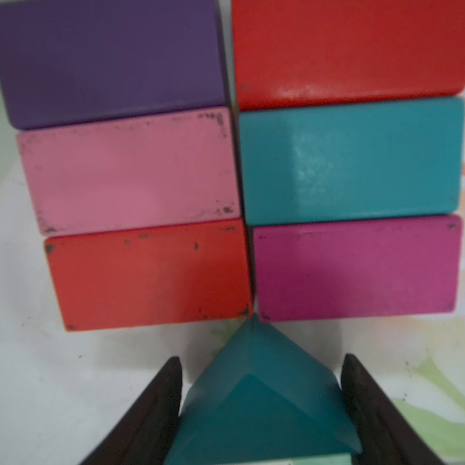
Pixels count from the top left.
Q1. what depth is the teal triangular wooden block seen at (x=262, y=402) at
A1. 0.070 meters

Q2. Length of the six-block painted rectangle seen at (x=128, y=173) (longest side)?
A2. 0.062 meters

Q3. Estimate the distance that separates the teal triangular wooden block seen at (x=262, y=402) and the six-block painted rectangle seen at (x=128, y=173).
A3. 0.071 meters

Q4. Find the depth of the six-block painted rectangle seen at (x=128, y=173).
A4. 0.077 meters

